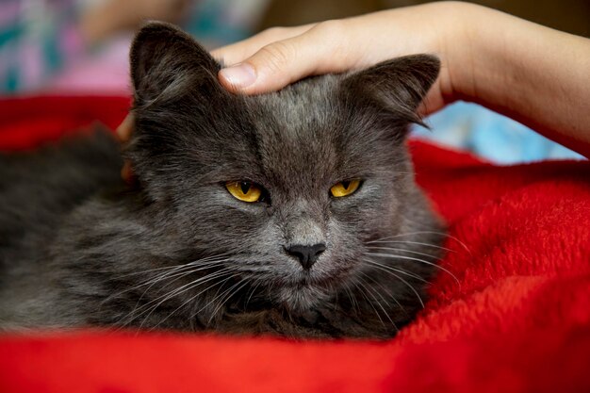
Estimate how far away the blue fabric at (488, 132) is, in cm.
59.7
